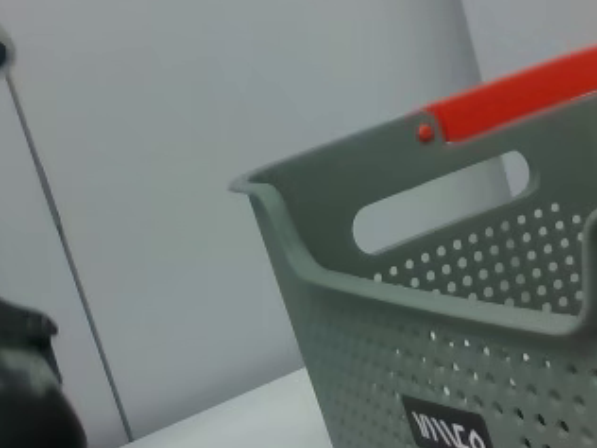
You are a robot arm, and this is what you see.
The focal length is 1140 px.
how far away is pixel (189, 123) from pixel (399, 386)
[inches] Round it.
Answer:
17 in
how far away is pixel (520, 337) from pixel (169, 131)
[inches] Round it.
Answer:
20 in
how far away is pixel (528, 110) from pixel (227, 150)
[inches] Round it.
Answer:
11 in
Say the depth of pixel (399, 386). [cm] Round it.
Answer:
44 cm
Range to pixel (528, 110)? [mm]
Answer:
630 mm
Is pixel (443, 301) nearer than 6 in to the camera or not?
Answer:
no
